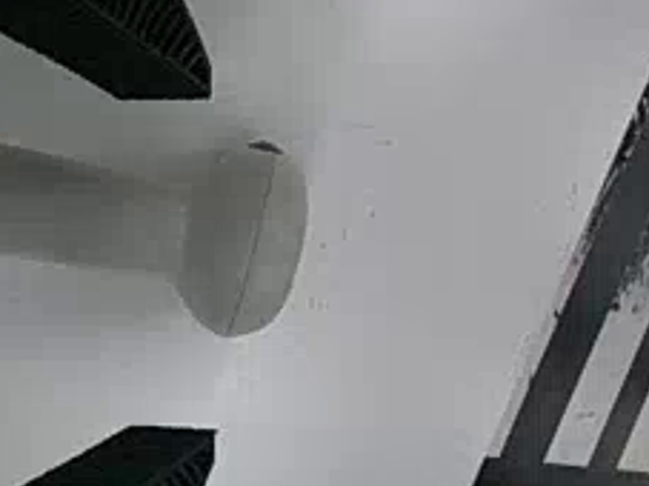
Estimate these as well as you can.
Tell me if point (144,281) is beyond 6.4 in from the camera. yes
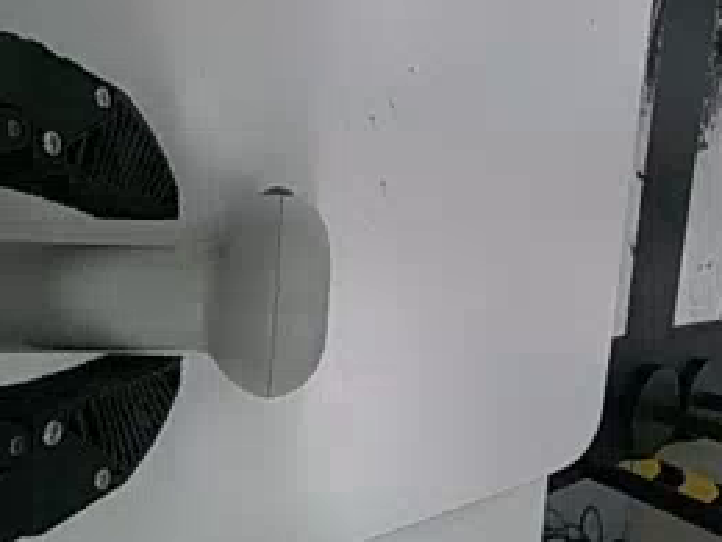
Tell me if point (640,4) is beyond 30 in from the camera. no
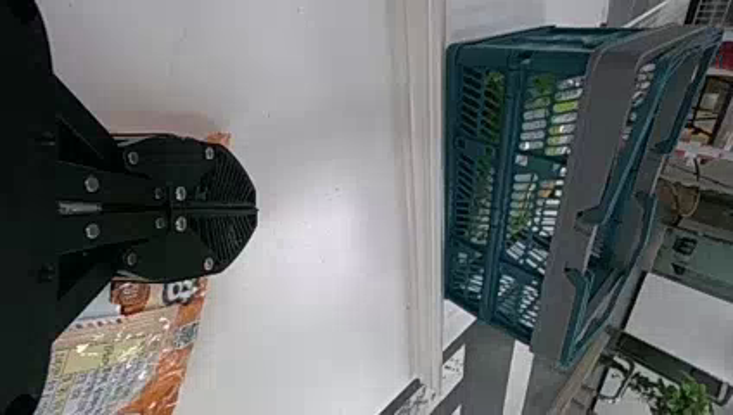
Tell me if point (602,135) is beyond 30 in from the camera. no
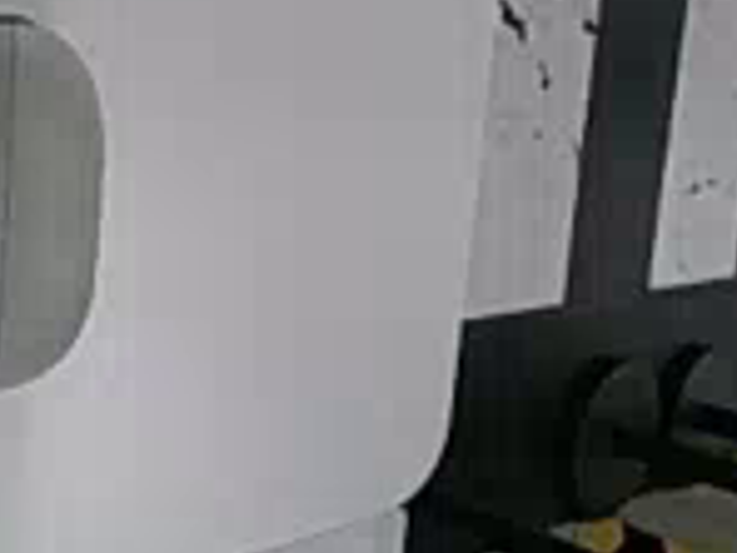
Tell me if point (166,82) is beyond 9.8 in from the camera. yes
